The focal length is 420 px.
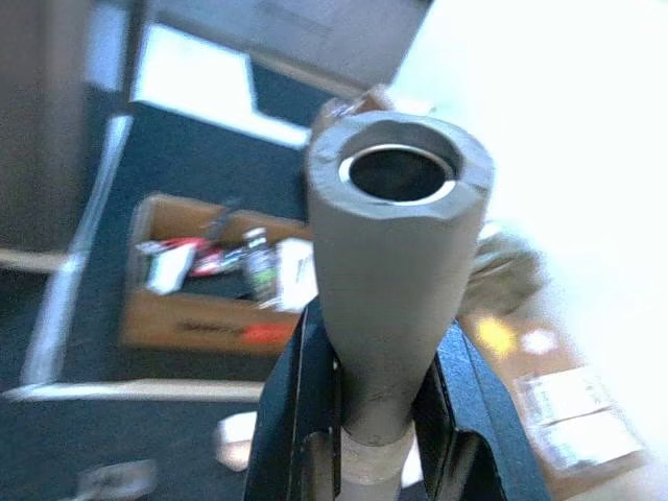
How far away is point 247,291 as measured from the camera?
101.2cm

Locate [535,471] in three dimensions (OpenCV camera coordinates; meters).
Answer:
(0.030, 0.034, 0.063)

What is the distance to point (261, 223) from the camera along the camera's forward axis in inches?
43.08

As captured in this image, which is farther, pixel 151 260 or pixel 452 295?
pixel 151 260

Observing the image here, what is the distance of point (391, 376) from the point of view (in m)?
0.071

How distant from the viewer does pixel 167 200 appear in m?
0.988

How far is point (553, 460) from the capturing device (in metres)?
0.750

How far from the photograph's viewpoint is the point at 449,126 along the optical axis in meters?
0.069

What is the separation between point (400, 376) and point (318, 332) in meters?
0.017

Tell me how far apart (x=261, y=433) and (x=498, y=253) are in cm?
95.8

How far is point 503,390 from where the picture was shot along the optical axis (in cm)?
7.1

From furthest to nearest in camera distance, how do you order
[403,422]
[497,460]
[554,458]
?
[554,458] > [403,422] > [497,460]

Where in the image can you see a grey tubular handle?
(395,261)

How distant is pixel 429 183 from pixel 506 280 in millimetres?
1007

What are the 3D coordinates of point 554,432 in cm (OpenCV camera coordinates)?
(43.8, 37.4, 82.9)

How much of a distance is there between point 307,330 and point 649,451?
108.5 cm

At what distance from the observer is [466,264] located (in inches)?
2.49

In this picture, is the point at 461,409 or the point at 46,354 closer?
the point at 461,409
